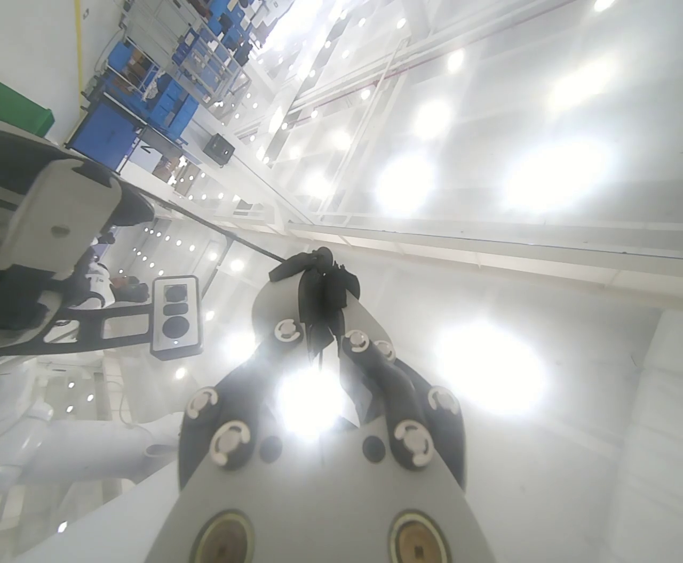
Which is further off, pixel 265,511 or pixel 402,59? pixel 402,59
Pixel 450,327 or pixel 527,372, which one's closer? pixel 527,372
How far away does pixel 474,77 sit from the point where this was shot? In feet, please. approx. 10.9 feet
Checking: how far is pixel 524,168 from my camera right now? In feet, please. approx. 7.7 feet
